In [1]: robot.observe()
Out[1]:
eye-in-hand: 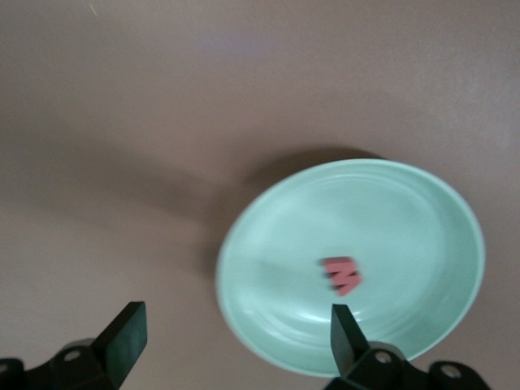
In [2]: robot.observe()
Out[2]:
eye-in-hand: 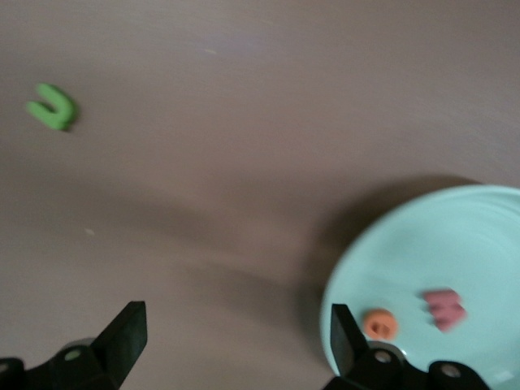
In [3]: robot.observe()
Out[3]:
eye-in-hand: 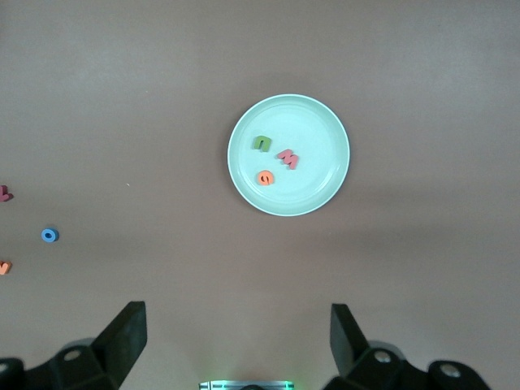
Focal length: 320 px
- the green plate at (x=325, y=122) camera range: 50.7 cm
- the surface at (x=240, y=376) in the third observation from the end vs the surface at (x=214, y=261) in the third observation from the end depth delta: 5.1 cm
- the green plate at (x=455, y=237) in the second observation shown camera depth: 22.8 cm
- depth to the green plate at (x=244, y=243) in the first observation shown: 23.9 cm
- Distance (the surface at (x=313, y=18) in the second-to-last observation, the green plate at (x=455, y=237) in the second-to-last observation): 18.2 cm
